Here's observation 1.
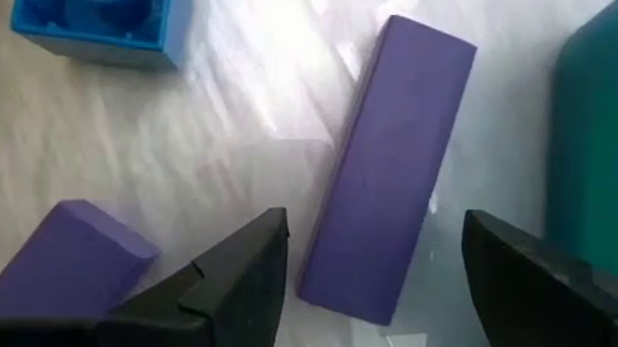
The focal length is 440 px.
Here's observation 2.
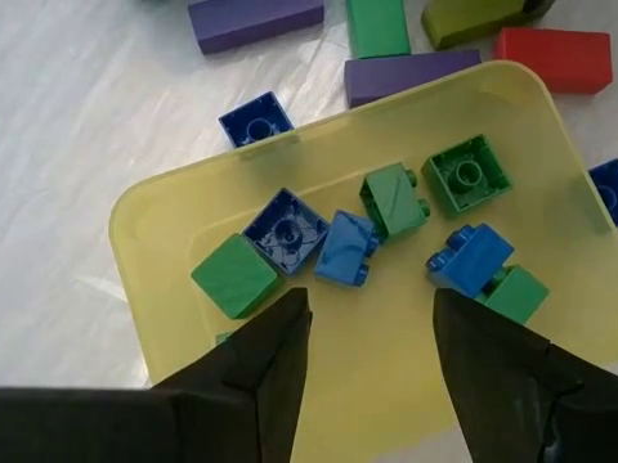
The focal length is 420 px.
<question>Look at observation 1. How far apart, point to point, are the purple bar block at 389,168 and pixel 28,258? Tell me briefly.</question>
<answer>The purple bar block at 389,168 and pixel 28,258 sit about 0.084 m from each other.</answer>
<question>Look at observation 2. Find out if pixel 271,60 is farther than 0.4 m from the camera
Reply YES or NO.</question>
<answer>NO</answer>
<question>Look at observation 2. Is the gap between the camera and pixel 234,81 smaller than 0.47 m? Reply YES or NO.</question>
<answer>YES</answer>
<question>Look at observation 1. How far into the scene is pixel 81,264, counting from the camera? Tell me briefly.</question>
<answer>Measured from the camera, pixel 81,264 is 0.101 m away.</answer>
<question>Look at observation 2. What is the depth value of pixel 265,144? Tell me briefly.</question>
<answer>Seen from the camera, pixel 265,144 lies at a depth of 0.165 m.</answer>
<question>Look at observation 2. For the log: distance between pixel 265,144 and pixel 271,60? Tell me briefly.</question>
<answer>A string stretched from pixel 265,144 to pixel 271,60 would measure 0.106 m.</answer>
